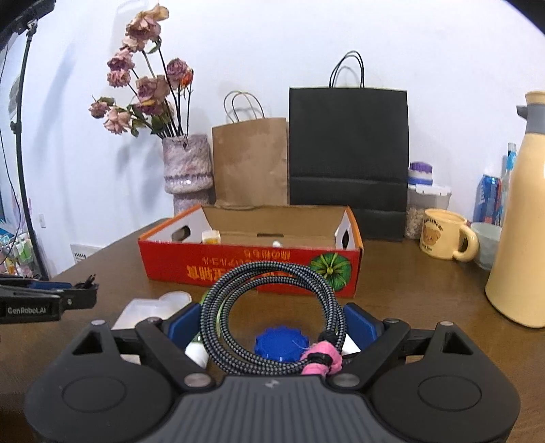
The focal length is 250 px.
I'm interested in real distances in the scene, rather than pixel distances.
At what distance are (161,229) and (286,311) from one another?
0.264 metres

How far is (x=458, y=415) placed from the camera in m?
0.035

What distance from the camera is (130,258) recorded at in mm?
470

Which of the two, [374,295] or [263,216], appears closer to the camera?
[374,295]

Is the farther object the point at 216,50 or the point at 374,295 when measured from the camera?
the point at 216,50

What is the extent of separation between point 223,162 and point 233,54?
322 mm

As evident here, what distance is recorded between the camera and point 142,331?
78mm

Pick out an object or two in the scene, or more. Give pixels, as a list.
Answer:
- beige thermos (521, 211)
- coiled braided grey cable (273, 307)

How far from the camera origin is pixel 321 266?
12.22 inches

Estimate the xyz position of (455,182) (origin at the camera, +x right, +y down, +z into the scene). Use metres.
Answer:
(0.477, -0.168, 0.522)

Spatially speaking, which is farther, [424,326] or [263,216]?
[263,216]

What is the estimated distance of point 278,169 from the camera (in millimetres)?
573

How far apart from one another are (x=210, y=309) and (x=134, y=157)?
0.833m

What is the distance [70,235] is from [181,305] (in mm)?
1229

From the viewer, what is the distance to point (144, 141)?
2.350 ft

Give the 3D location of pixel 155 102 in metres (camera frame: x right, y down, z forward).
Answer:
(-0.264, -0.320, 0.453)

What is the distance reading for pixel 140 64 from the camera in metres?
0.606

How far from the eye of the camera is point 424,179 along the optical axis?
45.6 centimetres
